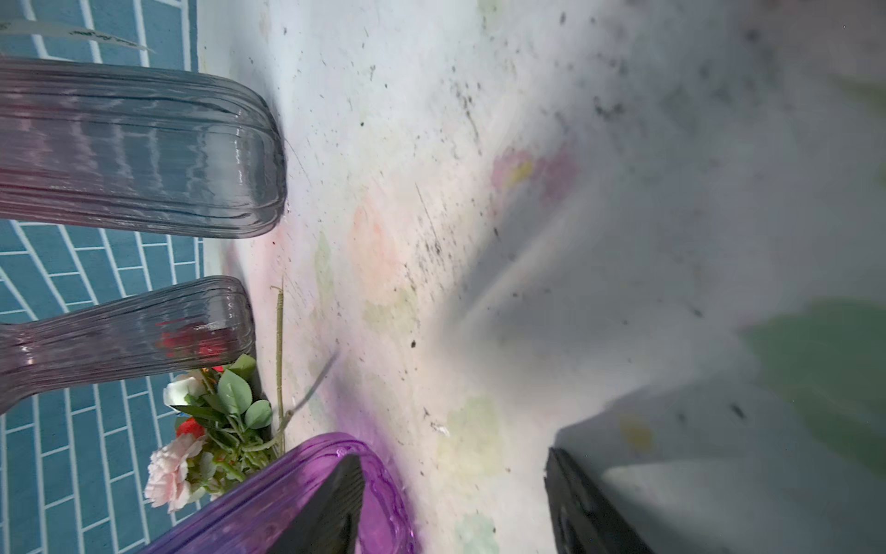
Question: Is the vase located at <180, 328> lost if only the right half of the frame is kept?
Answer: Yes.

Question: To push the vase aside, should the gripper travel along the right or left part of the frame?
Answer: Left.

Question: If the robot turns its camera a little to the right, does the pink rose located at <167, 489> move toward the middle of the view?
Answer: No.

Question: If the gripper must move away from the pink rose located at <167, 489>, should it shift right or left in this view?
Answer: Right.

